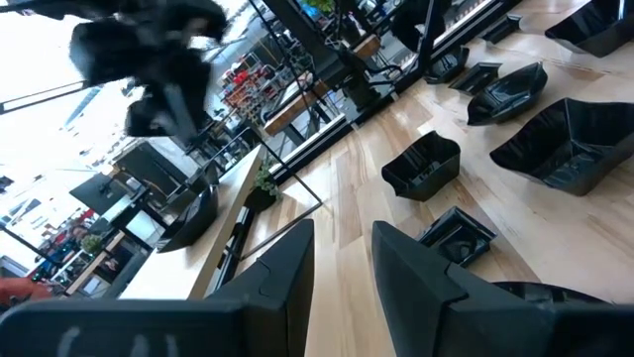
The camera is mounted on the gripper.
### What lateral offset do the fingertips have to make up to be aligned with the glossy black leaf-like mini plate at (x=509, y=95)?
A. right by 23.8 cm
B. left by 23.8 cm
A.

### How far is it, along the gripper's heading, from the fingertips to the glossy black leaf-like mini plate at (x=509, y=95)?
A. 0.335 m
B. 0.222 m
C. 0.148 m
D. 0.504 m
A.

